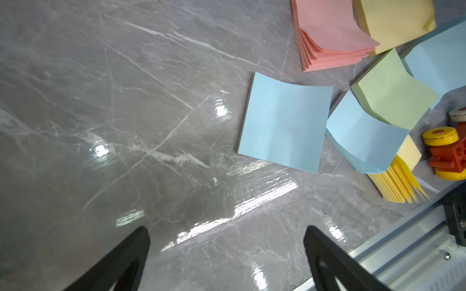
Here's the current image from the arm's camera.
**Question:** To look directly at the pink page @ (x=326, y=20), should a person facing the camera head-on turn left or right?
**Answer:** left

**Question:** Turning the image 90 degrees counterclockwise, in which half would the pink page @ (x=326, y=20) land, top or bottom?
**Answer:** top

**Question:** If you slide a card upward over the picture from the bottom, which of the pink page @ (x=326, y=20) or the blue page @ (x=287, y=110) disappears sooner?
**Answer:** the blue page

